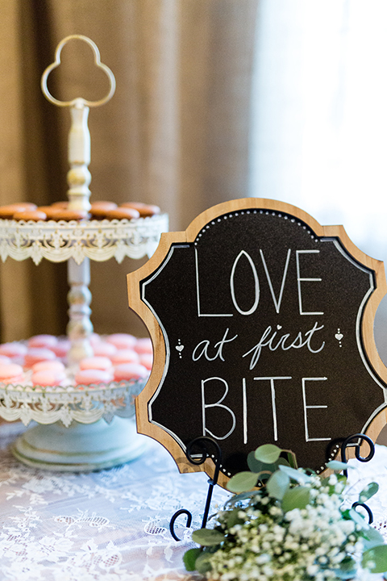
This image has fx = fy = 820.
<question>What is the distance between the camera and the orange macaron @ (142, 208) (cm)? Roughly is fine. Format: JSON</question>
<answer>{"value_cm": 101}</answer>
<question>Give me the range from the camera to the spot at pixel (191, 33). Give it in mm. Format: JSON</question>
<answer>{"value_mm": 1186}</answer>
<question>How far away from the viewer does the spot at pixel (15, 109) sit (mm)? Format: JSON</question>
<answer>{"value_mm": 1187}</answer>
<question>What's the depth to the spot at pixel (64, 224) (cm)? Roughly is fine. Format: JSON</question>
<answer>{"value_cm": 94}</answer>
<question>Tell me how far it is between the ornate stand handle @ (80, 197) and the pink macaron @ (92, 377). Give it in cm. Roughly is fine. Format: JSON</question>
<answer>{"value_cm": 22}</answer>
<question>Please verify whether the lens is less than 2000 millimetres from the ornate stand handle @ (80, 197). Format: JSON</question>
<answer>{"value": true}</answer>
